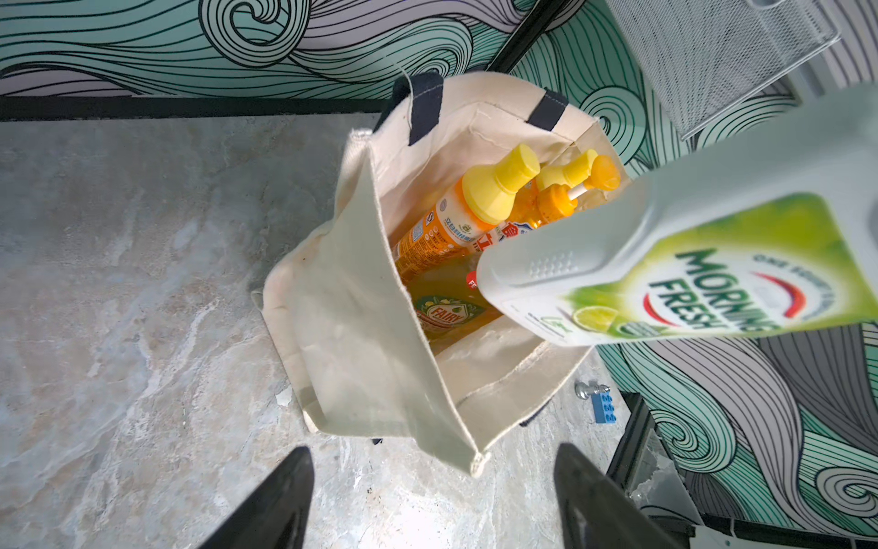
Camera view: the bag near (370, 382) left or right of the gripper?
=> left
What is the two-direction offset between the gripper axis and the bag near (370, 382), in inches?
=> 1.6 in to the left / 2.2 in down
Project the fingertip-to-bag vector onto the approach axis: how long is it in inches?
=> 3.4 in
